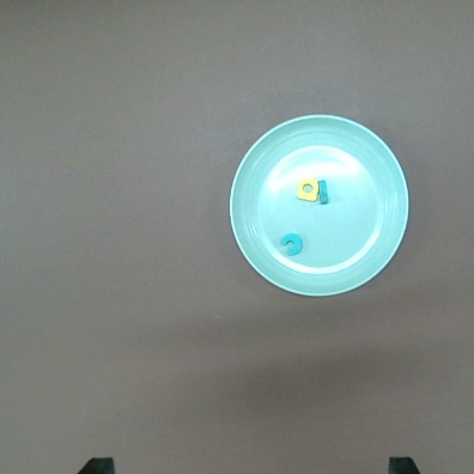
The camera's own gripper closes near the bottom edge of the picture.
Q1. Lateral shift needed to align the end effector with the green plate @ [317, 244]?
a: left: 50 mm
b: right: 50 mm
A1. b

Q2. In the direction the gripper is pointing, how far off is the green plate @ [317, 244]?
a: 381 mm
b: 205 mm
A2. a

